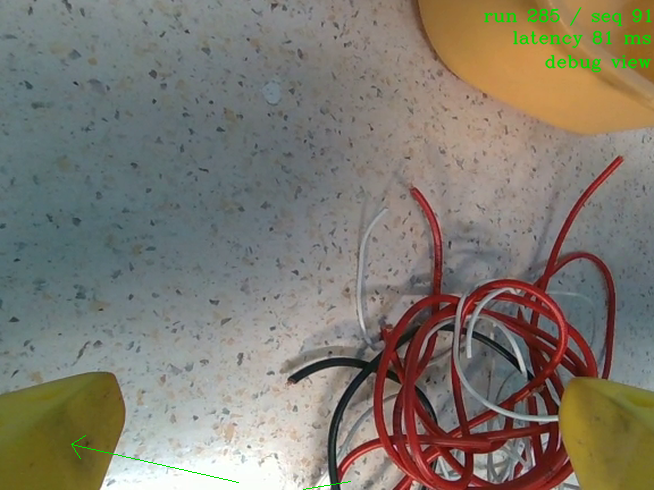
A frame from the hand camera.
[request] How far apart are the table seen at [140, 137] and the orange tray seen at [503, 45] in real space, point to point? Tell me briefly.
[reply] About 13.1 cm.
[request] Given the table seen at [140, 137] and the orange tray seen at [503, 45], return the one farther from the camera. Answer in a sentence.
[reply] The orange tray, it's more distant.
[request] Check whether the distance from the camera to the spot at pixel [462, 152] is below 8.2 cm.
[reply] Nope
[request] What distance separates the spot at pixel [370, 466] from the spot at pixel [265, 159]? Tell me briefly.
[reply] Straight line: 12.8 cm.
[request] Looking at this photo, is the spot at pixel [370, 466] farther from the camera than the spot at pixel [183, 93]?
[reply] Yep
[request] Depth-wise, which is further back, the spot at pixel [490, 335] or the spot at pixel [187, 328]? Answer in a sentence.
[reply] The spot at pixel [490, 335], it's more distant.
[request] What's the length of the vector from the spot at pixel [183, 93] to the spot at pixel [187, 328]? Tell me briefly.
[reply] Roughly 7.6 cm in a straight line.
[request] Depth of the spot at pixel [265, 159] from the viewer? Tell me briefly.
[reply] Estimated at 15.7 cm.
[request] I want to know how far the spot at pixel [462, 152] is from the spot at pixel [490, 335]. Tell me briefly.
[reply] Roughly 8.7 cm.
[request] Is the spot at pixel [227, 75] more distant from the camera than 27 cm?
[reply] Nope
